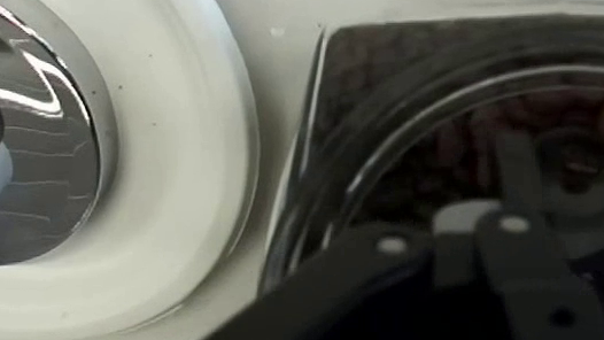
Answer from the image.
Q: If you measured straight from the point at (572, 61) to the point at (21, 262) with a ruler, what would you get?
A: 26.0 centimeters
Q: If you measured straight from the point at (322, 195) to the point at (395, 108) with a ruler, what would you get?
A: 2.6 centimeters
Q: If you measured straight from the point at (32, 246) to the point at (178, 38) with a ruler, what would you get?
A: 11.3 centimeters
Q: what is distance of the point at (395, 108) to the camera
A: 19.1 centimeters
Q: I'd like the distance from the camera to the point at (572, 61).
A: 18.2 centimeters
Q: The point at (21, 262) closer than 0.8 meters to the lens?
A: yes
